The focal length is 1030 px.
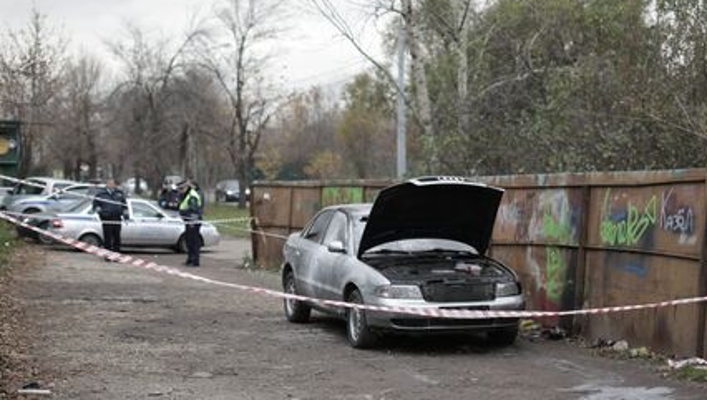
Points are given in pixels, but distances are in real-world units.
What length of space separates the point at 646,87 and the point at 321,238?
7106 millimetres

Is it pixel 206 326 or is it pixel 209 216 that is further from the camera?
pixel 209 216

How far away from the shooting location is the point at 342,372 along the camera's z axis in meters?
9.76

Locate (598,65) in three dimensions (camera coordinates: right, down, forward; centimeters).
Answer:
(454, -249, 1902)

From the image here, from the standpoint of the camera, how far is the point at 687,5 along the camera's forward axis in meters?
18.3

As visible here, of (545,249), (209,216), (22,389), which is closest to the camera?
(22,389)

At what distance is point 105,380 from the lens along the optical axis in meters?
9.05

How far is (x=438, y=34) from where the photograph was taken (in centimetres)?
3008

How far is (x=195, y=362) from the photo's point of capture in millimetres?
10171

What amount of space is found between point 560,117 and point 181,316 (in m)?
8.69

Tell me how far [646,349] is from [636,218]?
56.1 inches

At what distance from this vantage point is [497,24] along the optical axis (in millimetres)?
29504

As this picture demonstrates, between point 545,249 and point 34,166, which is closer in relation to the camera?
point 545,249

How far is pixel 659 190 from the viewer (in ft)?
35.2

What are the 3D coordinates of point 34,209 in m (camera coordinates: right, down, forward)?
(-8.73, 0.27, 28.02)

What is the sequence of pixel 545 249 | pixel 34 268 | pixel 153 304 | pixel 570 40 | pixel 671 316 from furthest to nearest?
pixel 570 40
pixel 34 268
pixel 153 304
pixel 545 249
pixel 671 316

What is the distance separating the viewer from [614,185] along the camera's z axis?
11461mm

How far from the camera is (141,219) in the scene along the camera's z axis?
24484mm

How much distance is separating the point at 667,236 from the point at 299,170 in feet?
224

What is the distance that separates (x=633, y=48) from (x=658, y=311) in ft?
31.2

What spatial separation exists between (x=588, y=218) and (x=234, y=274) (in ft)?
33.9

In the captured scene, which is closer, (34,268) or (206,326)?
(206,326)

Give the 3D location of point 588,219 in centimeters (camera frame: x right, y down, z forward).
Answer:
(274, 23, 1197)
